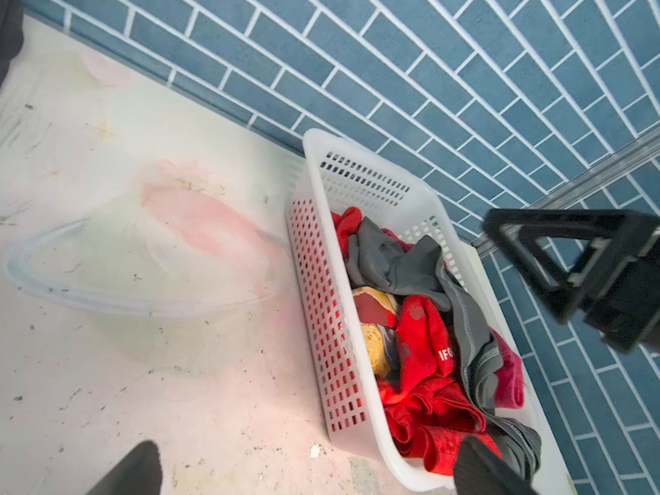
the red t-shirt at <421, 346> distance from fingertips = 27.7 centimetres
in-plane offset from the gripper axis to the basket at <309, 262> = right by 0.8 centimetres and down by 9.5 centimetres
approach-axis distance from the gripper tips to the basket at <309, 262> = 28.4 centimetres
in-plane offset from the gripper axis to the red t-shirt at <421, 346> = right by 11.9 centimetres and down by 14.3 centimetres
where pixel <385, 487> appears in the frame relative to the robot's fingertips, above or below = below
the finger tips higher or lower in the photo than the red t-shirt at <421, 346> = lower
